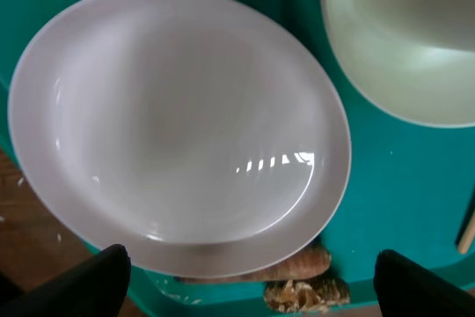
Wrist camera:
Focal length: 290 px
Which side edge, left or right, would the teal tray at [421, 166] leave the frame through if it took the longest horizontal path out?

left

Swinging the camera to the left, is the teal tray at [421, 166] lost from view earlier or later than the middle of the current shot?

earlier

